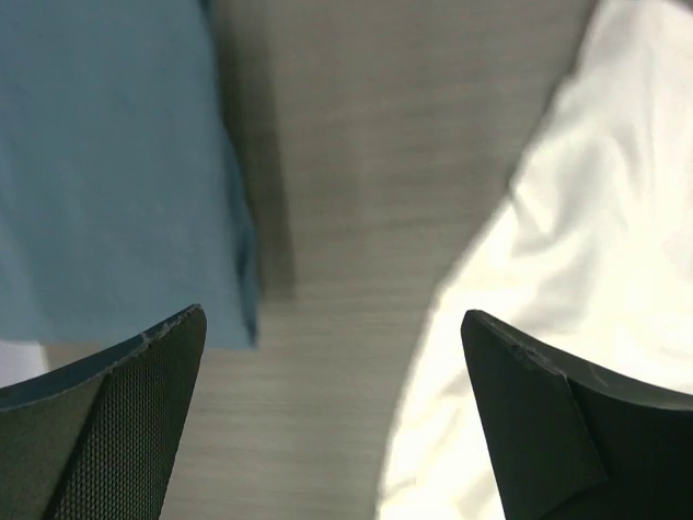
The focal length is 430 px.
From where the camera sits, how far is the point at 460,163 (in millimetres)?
267

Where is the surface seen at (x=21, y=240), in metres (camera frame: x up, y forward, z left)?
(0.013, 0.278, 0.212)

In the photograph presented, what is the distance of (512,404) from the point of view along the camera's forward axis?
0.351ft

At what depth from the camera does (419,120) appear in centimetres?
26.9

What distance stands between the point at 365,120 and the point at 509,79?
0.294 feet

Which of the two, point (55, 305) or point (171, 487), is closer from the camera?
point (55, 305)

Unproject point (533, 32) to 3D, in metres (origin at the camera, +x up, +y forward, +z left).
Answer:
(0.132, 0.247, -0.109)

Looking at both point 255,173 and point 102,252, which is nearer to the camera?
point 102,252

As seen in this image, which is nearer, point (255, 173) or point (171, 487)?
point (255, 173)

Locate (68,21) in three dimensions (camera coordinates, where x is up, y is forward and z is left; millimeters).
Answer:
(138, 247, 161)

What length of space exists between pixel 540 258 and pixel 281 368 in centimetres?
19.2

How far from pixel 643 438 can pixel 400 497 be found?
27.9 centimetres

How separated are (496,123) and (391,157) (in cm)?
6.6

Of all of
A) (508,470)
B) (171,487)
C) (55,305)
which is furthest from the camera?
(171,487)

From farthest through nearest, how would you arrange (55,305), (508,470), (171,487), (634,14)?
(171,487), (55,305), (634,14), (508,470)

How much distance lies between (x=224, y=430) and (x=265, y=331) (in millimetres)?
92

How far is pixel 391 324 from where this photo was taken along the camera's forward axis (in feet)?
0.958

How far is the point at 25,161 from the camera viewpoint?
26.7 centimetres

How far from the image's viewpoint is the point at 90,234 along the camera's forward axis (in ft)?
0.870

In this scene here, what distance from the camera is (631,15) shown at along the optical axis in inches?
9.22

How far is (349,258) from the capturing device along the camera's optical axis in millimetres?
292

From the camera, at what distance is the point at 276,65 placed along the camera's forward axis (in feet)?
0.934

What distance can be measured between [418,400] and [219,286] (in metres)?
0.153
